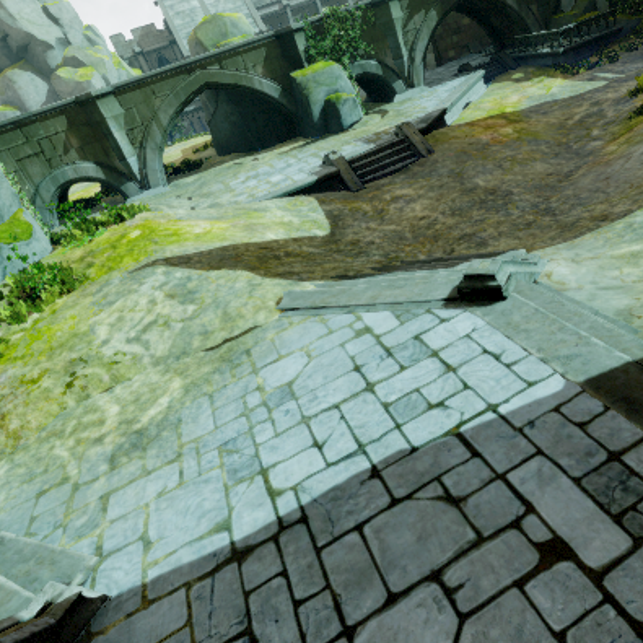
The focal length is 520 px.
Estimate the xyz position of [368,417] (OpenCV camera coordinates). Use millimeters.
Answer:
(597, 1104, 6220)

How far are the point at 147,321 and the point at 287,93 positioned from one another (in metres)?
18.8

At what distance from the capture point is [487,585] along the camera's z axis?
13.3 feet

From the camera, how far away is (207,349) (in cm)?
931

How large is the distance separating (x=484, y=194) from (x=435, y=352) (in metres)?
8.61

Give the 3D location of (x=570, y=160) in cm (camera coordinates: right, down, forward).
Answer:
(791, -511, 1526)

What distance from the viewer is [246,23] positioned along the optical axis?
27114 millimetres

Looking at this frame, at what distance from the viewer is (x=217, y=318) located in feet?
32.2

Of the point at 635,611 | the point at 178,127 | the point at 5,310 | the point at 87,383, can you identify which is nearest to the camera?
the point at 635,611

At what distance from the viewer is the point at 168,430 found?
24.9 ft

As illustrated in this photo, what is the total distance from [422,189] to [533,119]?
7229 millimetres

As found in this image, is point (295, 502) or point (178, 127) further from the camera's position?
point (178, 127)

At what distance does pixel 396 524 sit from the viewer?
484 cm

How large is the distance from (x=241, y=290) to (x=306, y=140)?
16.5 meters

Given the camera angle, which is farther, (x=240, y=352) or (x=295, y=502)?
(x=240, y=352)

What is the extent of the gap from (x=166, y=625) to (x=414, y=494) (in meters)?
2.42

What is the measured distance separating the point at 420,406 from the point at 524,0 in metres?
29.5

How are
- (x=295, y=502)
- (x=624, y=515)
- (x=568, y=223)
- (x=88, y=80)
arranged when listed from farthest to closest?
1. (x=88, y=80)
2. (x=568, y=223)
3. (x=295, y=502)
4. (x=624, y=515)

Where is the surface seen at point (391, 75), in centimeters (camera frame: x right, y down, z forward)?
(375, -1295, 2610)

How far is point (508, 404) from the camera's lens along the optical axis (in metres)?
5.50

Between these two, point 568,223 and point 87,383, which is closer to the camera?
point 87,383

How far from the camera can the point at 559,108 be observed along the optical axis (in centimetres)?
1982

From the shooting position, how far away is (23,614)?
5357 millimetres
